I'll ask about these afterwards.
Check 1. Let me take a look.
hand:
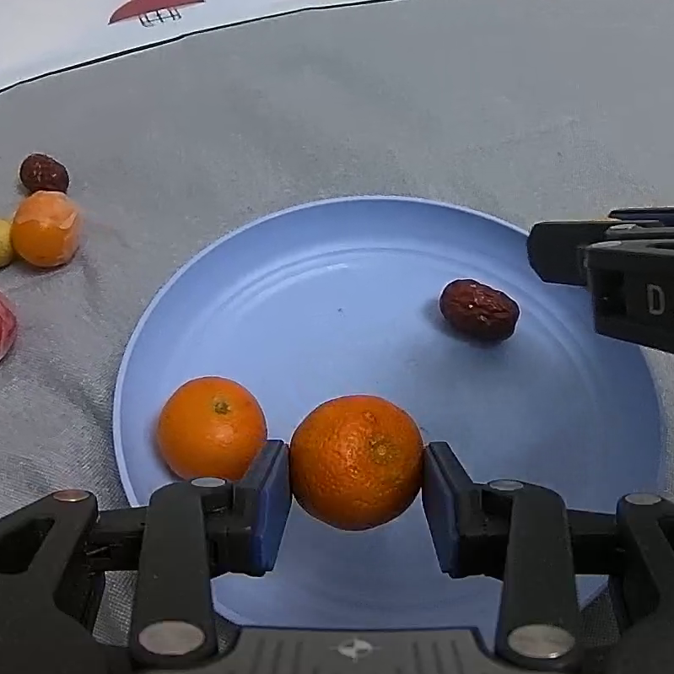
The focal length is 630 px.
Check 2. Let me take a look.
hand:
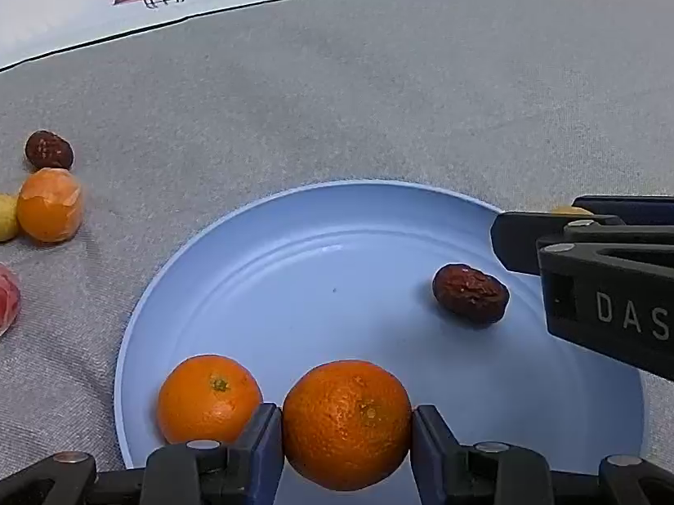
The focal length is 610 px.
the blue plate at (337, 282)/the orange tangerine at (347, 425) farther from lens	blue plate
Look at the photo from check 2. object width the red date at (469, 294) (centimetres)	2.3
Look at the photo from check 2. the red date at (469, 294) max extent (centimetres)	3.4
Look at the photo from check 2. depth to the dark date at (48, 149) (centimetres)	31.7
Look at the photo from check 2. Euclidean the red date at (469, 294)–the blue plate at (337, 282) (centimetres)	5.9
